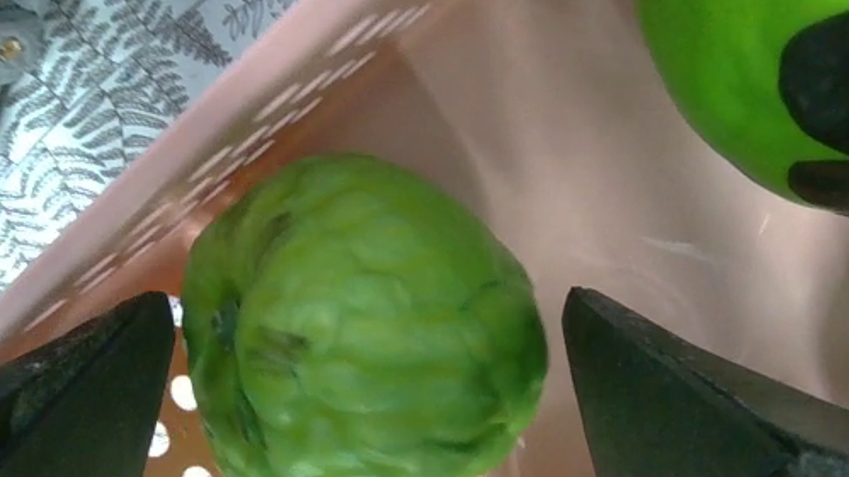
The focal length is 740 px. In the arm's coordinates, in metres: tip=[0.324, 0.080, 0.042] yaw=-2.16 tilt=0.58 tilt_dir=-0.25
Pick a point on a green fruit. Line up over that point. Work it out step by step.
Green fruit: pixel (366, 329)
Going straight down, the gripper lands at: (367, 308)
Error right in the image ≈ 0.009 m
Error up in the image ≈ 0.015 m (measured in the arm's xy plane; from this camera angle, the point appears below the landing spot)
Image right, in the arm's axes = (cos(yaw), sin(yaw)) = (cos(-2.16), sin(-2.16)) = (-0.556, -0.831)
Image up, in the arm's axes = (-sin(yaw), cos(yaw)) = (0.831, -0.556)
Move = error right * image right + error up * image up = 0.009 * (-0.556, -0.831) + 0.015 * (0.831, -0.556) = (0.007, -0.016) m
Goal = tip + move = (0.324, 0.080) + (0.007, -0.016) = (0.331, 0.064) m
Length of the move = sqrt(0.007^2 + (-0.016)^2) = 0.017 m
Already lined up (within 0.02 m)? 0.017 < 0.02, so yes
